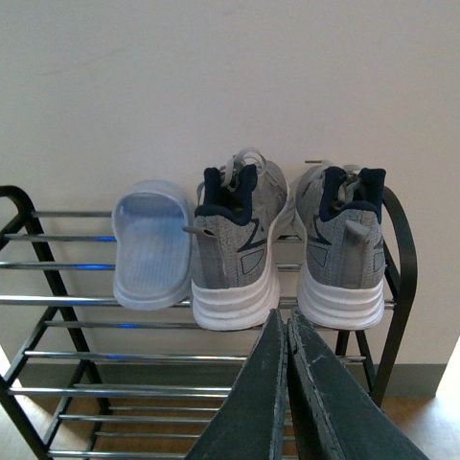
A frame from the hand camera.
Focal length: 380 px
Q: Measured from the rack at x=113, y=409, is the sneaker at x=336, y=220 up or down in the camera frame?
A: up
Q: In the wrist camera image, does the sneaker need to be moved right or left to be at the rack at x=113, y=409?
A: left
Q: Quick one: is the sneaker closer to the lens than the rack at x=113, y=409, or farther?
A: closer
Q: Compared with 5 centimetres, is the sneaker wider? Reply YES or NO.
A: YES
